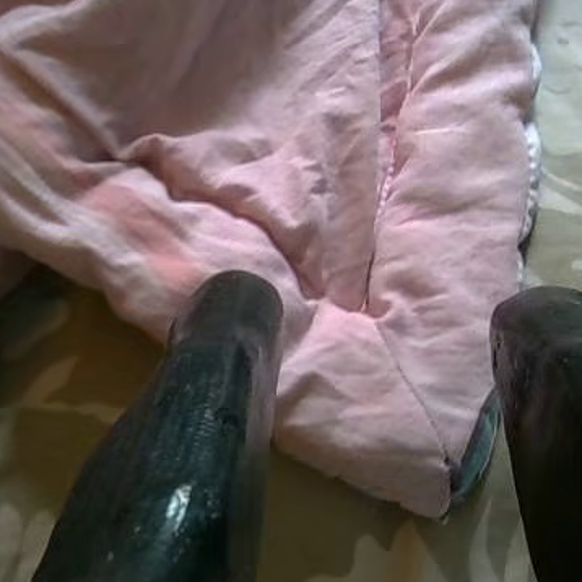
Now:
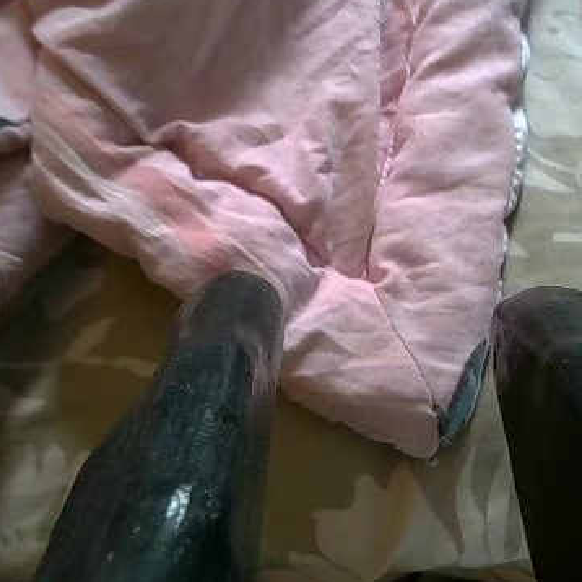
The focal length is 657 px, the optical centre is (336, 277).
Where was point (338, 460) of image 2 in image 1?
[336, 520]
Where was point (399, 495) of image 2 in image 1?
[404, 558]
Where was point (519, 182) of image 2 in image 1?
[533, 204]
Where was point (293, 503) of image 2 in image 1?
[283, 569]
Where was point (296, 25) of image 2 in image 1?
[286, 31]
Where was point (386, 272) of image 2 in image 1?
[388, 305]
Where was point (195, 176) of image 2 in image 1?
[172, 196]
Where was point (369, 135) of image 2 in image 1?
[368, 152]
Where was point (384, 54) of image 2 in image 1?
[383, 64]
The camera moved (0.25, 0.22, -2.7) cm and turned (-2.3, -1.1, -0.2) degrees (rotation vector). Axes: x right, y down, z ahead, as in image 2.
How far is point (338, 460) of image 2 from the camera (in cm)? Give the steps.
In image 1: (336, 520)
Lens distortion: small
Corrected for the turn = (336, 520) rotated by (2.3, 1.1, 0.2) degrees = (348, 490)
Disparity in y = 490 - 460 = 30 px
Pixels from centre = 490 - 277 = 213 px
Depth = (focal length × move down - pixels from centre × move ahead) / disparity = (657 × 0.22 - 213 × (-2.7)) / 30 = (144.54 - (-575.1)) / 30 = 719.64 / 30 = 24.0 cm
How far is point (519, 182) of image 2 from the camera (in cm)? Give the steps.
In image 1: (533, 204)
Lens distortion: small
Corrected for the turn = (533, 204) rotated by (2.3, 1.1, 0.2) degrees = (548, 177)
Disparity in x = 548 - 519 = 29 px
Pixels from centre = 548 - 336 = 212 px
Depth = (focal length × move right - pixels from centre × move ahead) / disparity = (657 × 0.25 - 212 × (-2.7)) / 29 = (164.25 - (-572.4)) / 29 = 736.65 / 29 = 25.4 cm
